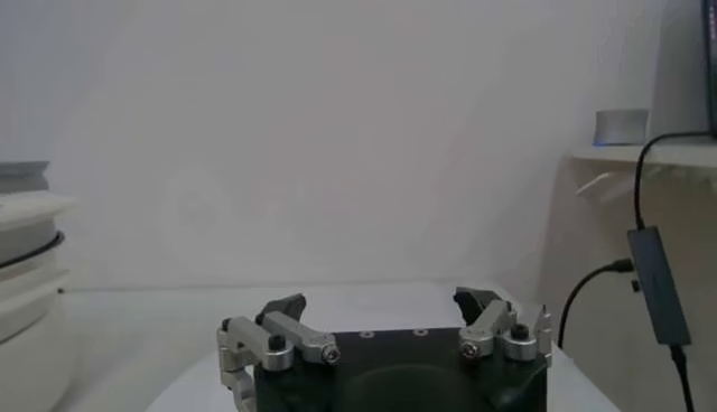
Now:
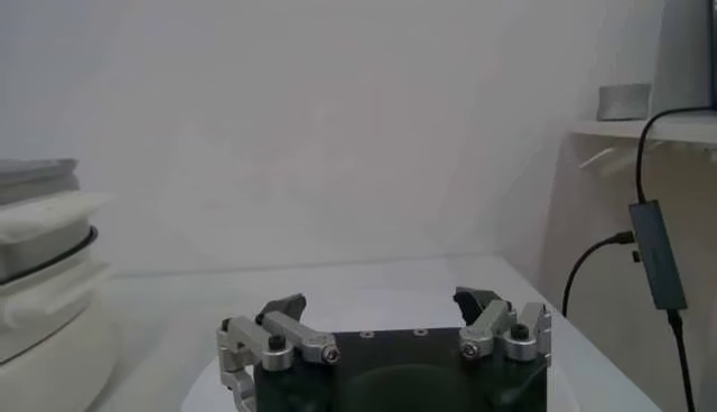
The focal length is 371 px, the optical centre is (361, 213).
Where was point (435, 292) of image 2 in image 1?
[424, 317]
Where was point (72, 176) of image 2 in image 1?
[41, 177]
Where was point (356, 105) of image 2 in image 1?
[350, 122]
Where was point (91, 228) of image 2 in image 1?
[57, 234]
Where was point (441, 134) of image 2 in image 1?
[436, 154]
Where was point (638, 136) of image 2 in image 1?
[636, 159]
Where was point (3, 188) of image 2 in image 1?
out of view
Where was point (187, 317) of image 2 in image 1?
[161, 333]
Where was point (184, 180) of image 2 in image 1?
[171, 191]
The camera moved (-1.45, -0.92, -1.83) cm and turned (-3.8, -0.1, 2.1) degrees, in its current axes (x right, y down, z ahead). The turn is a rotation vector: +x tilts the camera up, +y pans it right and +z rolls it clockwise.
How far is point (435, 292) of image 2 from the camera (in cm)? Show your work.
In image 1: (424, 317)
Lens distortion: small
With the camera's turn undone = (424, 317) rotated by (3.8, 0.1, -2.1) degrees = (427, 289)
Parallax in x = 427 - 435 = -8 px, too small to triangulate
Estimated depth ≈ 52.3 cm
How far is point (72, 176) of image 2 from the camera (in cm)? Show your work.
In image 1: (41, 177)
Lens distortion: small
With the camera's turn undone = (41, 177) rotated by (3.8, 0.1, -2.1) degrees = (38, 164)
Parallax in x = 38 - 72 = -34 px
Pixels from centre = 38 - 361 = -323 px
Depth = (focal length × move right - pixels from centre × move ahead) / parallax = (371 × (-1.45) - (-323) × (-1.83)) / (-34) = (-537.95 - 591.09) / (-34) = -1129.04 / (-34) = 33.2 cm
